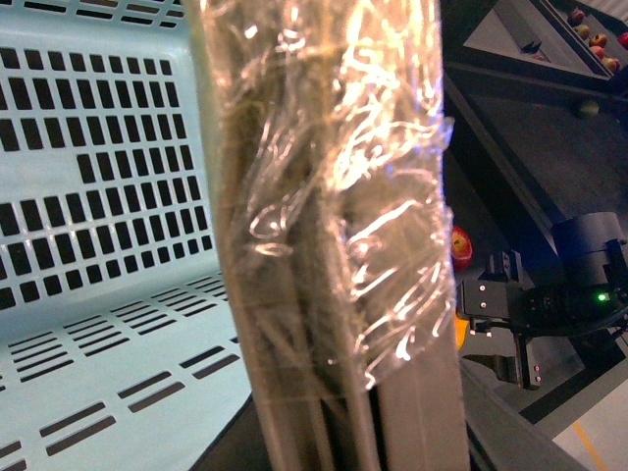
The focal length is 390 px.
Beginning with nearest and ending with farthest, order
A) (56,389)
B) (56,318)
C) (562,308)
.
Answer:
(56,389)
(56,318)
(562,308)

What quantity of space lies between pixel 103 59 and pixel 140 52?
0.029 metres

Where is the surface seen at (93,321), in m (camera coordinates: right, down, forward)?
(-0.161, 0.059, 0.284)

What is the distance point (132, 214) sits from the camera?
0.312m

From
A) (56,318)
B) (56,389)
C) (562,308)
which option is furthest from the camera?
(562,308)

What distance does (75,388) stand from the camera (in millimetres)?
212

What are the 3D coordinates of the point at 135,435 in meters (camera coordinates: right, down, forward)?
(-0.081, 0.089, 0.178)

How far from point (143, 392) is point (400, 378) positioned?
0.601 ft

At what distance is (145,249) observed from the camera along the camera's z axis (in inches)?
12.57

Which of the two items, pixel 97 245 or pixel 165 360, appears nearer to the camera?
pixel 165 360

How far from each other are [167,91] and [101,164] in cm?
8.1

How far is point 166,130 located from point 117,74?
53 millimetres

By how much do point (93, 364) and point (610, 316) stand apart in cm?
39.9

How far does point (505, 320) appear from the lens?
37.4cm

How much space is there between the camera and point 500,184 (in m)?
0.844

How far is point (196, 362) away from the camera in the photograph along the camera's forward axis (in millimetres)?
226

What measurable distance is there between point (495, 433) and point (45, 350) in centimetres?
27.5

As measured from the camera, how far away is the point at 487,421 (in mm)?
71

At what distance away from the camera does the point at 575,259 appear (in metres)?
0.359

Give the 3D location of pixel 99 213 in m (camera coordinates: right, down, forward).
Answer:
(-0.164, -0.021, 0.298)

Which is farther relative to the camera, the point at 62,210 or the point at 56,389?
the point at 62,210

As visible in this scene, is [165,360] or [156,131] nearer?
[165,360]

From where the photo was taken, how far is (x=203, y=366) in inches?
8.75
